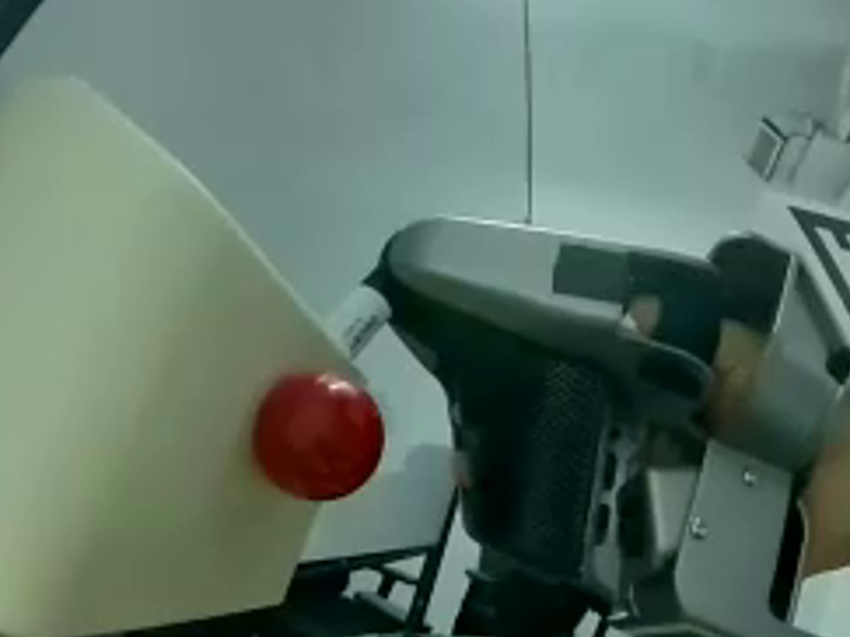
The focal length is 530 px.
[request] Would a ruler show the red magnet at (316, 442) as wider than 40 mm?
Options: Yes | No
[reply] No
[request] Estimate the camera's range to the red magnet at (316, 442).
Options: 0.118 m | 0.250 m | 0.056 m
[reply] 0.118 m
